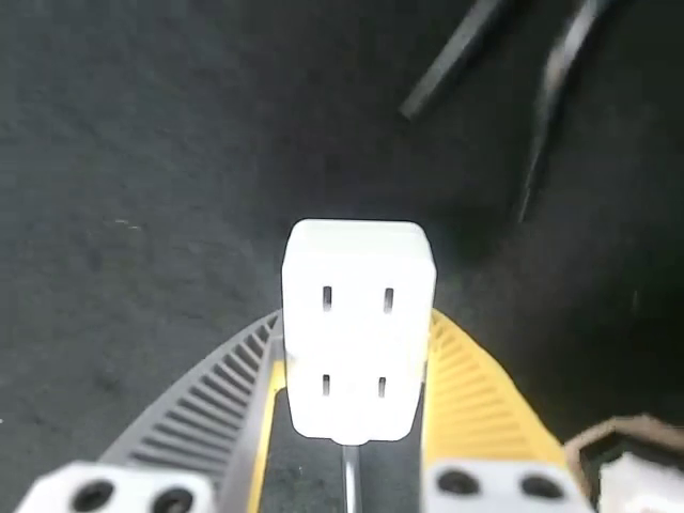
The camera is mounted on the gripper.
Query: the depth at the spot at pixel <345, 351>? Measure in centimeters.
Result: Around 11.5 centimeters.
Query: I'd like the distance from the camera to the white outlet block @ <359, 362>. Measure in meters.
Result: Around 0.116 meters.
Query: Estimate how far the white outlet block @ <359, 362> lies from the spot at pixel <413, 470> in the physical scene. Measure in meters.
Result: Around 0.074 meters.
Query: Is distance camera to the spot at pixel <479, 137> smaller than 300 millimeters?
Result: Yes.
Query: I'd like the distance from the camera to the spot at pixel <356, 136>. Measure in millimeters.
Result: Around 128 millimeters.
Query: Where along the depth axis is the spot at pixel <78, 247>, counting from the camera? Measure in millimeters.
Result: Around 147 millimeters.
